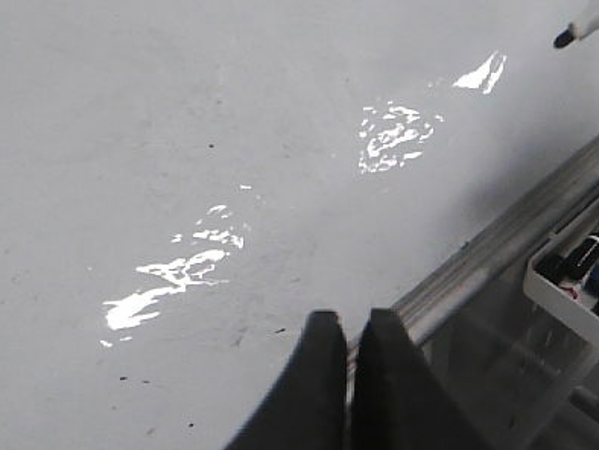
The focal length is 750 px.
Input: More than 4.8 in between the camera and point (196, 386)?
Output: yes
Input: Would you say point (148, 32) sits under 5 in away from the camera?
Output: no
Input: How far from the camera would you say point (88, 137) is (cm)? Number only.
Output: 26.8
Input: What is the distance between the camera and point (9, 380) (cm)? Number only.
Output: 25.0
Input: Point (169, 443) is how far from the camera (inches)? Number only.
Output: 10.6
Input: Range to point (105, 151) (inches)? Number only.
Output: 10.6
